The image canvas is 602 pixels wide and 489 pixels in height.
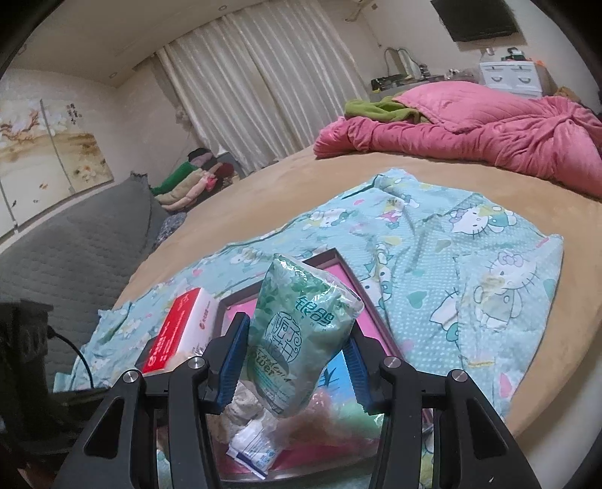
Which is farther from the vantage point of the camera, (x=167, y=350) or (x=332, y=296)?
(x=167, y=350)

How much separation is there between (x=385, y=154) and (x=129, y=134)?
2835 millimetres

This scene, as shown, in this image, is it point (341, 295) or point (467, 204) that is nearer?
point (341, 295)

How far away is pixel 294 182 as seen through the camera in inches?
37.60

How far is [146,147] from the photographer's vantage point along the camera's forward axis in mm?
2256

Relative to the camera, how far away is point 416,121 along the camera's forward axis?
71.7 centimetres

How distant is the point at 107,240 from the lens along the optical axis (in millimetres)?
996

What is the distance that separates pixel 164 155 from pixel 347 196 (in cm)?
275.0

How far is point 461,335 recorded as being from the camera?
0.609 feet

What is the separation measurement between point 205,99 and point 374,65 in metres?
2.294

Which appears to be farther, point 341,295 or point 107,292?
point 107,292

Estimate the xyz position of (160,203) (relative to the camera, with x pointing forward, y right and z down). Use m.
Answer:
(1.769, -1.209, -0.478)

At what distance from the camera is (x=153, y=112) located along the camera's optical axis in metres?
2.093

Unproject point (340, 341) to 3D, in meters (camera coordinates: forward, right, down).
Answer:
(0.094, 0.019, 0.036)

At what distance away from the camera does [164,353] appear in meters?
0.248

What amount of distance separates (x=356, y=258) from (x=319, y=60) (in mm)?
3088

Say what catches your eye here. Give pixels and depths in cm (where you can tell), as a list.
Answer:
- cartoon-cat sheet (470,263): 24.3 cm
- pink quilt (489,128)
- green tissue packet (301,335): 9.6 cm

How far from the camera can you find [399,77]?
7.125 ft
